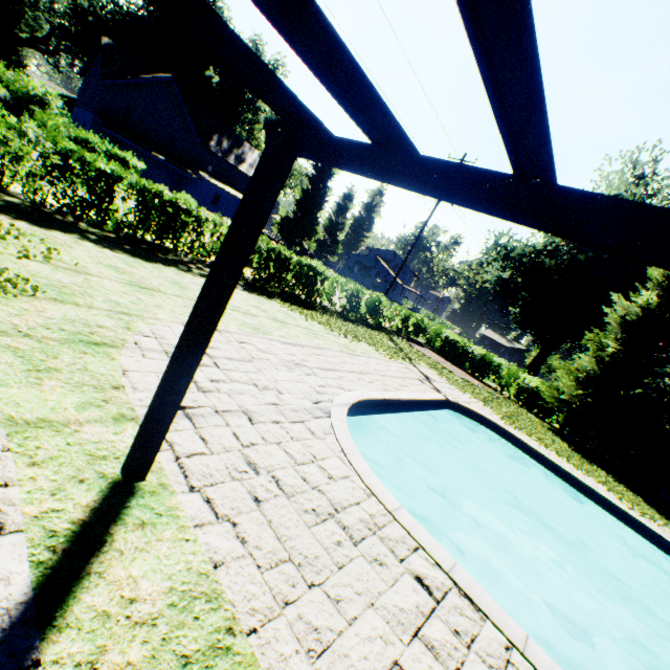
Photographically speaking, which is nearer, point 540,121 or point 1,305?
point 540,121

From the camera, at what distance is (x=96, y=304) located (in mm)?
5352

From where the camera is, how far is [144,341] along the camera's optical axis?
5.02 m

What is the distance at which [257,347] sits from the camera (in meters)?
7.19

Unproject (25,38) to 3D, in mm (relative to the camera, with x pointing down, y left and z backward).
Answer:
(-51606, 53790, -58250)

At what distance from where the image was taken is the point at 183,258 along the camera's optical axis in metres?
11.5

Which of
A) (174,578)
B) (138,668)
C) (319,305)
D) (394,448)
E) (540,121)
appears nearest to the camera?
(540,121)

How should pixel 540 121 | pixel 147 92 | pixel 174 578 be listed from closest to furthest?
1. pixel 540 121
2. pixel 174 578
3. pixel 147 92

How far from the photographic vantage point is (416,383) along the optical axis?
11.8 m

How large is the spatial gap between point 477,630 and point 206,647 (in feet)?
8.55

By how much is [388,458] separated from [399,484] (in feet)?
3.24

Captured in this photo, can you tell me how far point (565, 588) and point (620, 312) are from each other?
14.5m

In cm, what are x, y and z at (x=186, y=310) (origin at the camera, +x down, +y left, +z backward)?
(-52, 314, -710)

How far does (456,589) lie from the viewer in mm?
3561

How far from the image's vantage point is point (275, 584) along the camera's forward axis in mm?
2619

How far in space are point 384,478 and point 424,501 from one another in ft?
4.69

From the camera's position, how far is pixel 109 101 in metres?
34.8

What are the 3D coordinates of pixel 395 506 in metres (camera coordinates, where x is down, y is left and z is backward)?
(2.20, -0.77, -4.31)

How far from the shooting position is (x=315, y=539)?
322 cm

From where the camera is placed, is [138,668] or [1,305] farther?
[1,305]

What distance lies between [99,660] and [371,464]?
900cm

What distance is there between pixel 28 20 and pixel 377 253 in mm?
75249

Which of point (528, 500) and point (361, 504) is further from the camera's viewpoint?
point (528, 500)
